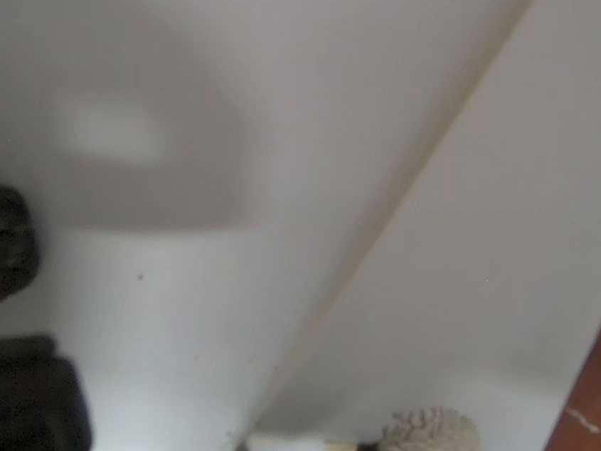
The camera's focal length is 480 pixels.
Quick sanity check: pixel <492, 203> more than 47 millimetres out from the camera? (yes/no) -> yes
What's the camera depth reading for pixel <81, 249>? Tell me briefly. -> Pixel <81, 249> appears at a camera distance of 71 millimetres.
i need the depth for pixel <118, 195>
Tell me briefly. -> Pixel <118, 195> has a depth from the camera of 67 millimetres.
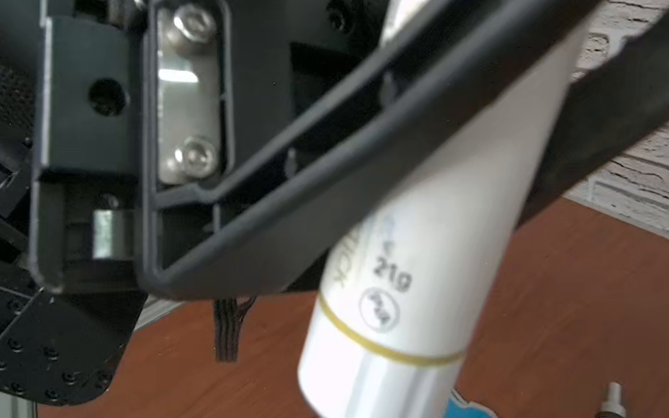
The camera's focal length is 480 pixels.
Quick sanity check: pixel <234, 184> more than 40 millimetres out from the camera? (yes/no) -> yes
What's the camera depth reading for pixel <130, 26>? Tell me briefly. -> Pixel <130, 26> appears at a camera distance of 86 millimetres.
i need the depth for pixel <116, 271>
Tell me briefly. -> Pixel <116, 271> has a depth from the camera of 89 millimetres.
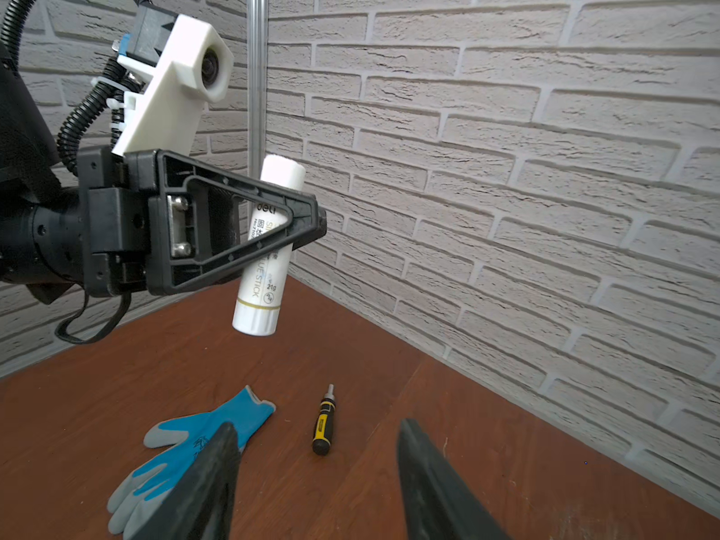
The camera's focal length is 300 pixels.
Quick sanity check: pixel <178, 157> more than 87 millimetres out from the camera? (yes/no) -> yes
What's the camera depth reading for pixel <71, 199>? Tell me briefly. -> Pixel <71, 199> appears at a camera distance of 145 millimetres.
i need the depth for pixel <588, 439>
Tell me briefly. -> Pixel <588, 439> has a depth from the camera of 611 millimetres.
